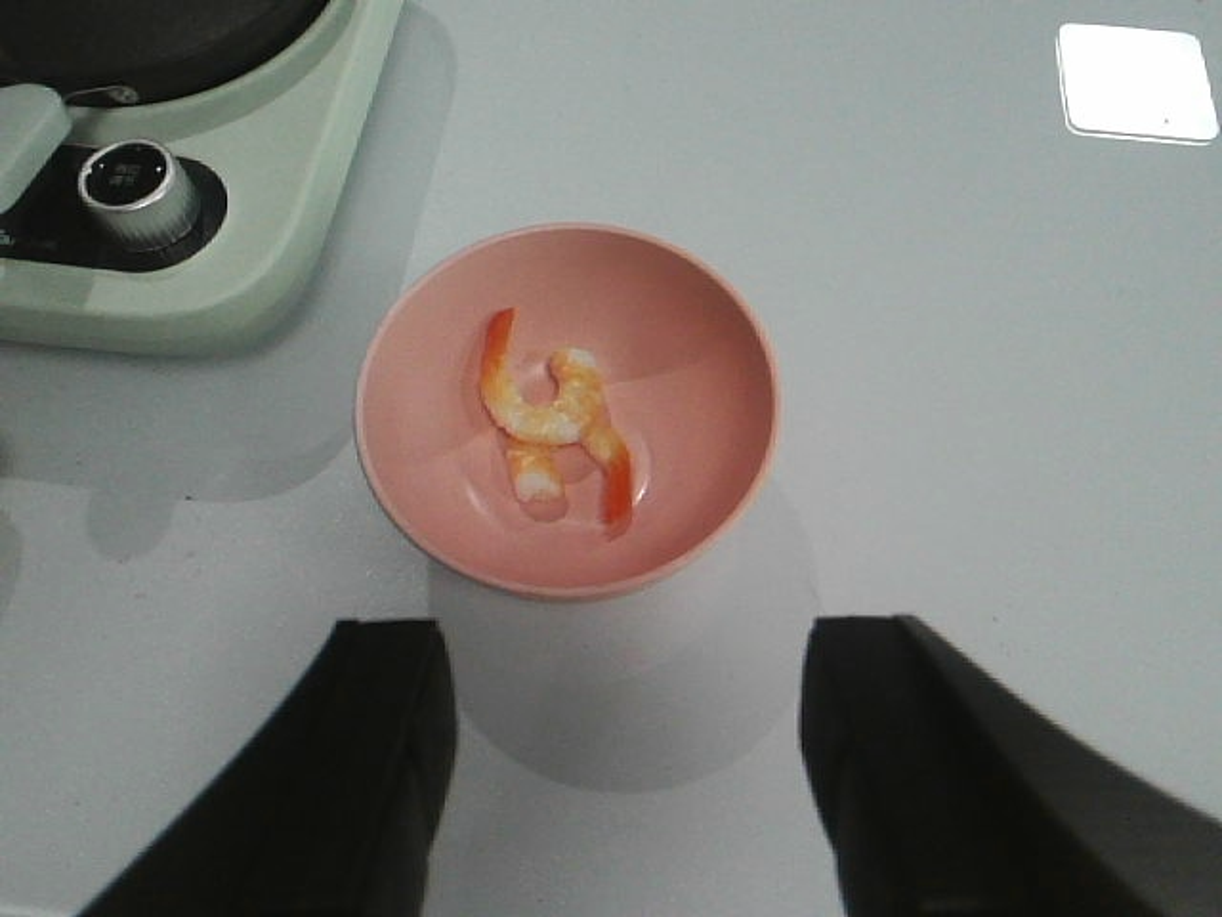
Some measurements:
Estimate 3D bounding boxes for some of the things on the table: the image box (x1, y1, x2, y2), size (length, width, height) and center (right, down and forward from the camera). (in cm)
pink bowl: [355, 224, 777, 598]; [13.0, 11.8, 5.9]; [-1.4, -1.3, 32.8] cm

